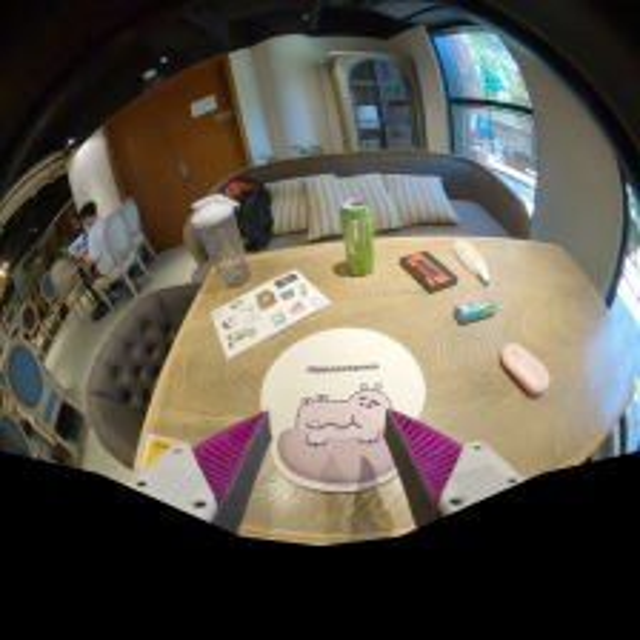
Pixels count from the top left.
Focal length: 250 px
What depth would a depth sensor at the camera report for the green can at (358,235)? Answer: 444 mm
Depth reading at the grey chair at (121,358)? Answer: 556 mm
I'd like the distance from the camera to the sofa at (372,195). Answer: 1134 mm
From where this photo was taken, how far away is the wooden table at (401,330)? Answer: 395 mm
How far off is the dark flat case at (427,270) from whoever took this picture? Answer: 472 mm
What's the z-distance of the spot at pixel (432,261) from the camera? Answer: 490 mm
